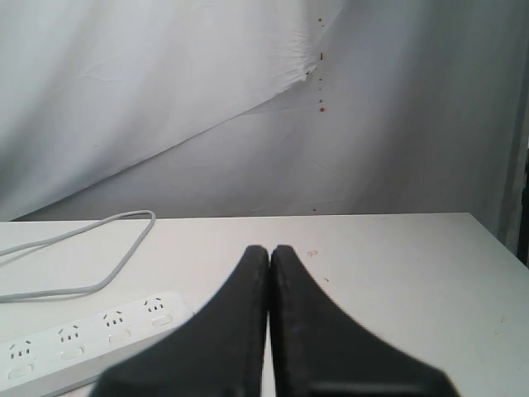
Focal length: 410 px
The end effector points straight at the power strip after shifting 0.186 meters to the left and 0.208 meters down.
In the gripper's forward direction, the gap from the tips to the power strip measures 0.191 meters.
